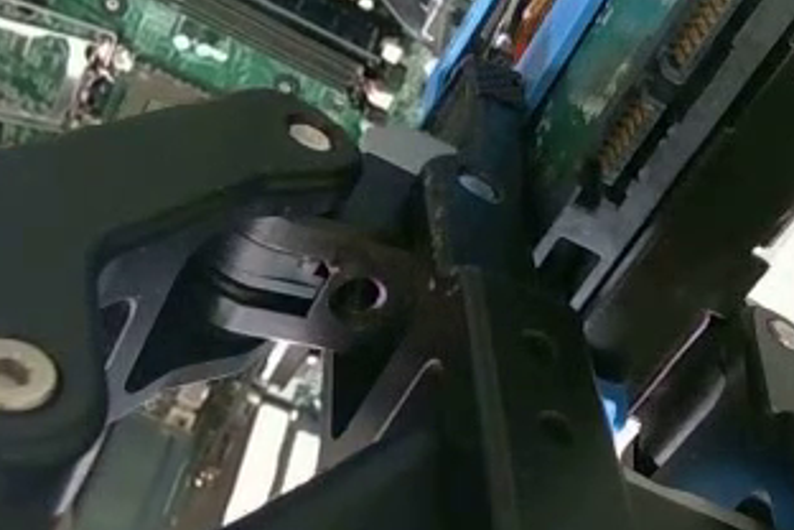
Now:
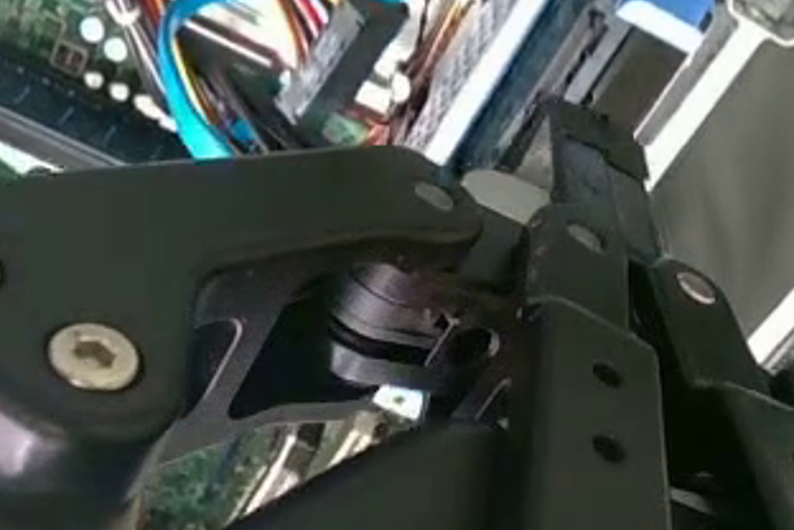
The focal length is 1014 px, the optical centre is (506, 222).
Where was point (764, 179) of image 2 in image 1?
out of view
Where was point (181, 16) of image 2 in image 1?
out of view
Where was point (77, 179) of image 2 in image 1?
on the gripper
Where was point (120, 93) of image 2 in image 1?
out of view
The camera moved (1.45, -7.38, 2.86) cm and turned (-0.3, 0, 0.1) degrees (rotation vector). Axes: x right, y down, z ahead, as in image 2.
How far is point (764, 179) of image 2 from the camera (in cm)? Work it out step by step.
Same point in image 1: out of view, so can't triangulate
Estimated depth ≈ 29.5 cm
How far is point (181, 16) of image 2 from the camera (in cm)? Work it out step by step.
Same point in image 1: out of view, so can't triangulate
Estimated depth ≈ 21.0 cm
